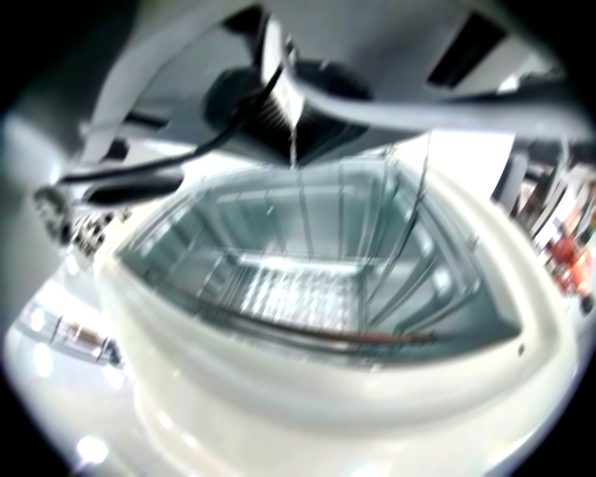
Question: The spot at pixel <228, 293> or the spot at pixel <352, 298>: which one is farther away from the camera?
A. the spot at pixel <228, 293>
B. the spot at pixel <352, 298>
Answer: A

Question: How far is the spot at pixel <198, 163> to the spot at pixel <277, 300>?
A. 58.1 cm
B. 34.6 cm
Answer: B

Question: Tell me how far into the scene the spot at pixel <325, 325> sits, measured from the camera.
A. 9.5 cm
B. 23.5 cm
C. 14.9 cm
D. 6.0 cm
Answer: B

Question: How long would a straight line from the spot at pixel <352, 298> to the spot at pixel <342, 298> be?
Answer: 2.1 cm

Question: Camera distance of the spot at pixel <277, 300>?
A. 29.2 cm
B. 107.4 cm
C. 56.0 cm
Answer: A

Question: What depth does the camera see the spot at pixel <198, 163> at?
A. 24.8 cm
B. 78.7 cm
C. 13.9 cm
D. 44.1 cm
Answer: A

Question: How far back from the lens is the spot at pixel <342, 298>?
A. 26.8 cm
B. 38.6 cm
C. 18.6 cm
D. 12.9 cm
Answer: A

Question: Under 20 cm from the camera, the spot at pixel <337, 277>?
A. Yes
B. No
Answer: B

